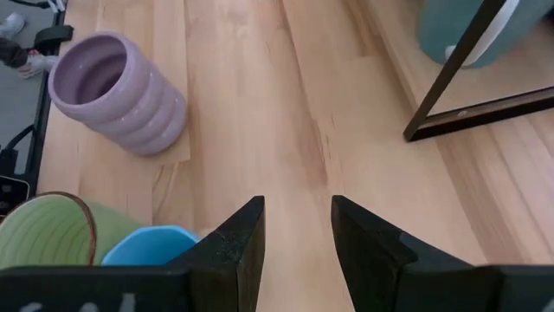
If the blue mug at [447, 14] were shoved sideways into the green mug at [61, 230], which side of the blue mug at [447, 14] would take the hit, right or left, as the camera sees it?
left
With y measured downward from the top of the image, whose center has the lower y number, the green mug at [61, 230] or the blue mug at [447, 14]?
the blue mug
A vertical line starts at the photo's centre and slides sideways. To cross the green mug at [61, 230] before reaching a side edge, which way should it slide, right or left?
left
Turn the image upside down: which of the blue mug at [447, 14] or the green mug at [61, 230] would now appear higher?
the green mug
